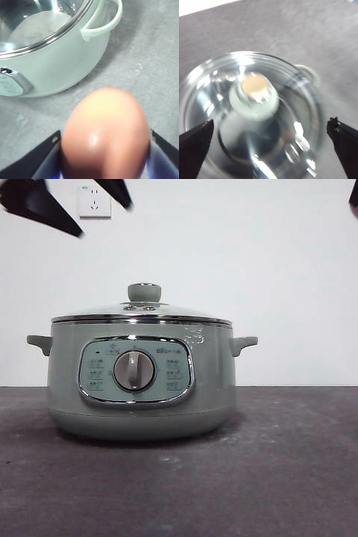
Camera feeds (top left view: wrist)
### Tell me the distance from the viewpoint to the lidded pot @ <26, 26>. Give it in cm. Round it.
44 centimetres

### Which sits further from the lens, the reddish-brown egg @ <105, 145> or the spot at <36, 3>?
the spot at <36, 3>

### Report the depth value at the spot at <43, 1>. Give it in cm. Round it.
44 centimetres

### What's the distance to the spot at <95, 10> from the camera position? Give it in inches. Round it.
12 inches

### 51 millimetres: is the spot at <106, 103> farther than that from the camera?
yes

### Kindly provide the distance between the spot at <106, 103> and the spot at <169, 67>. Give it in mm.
311 millimetres

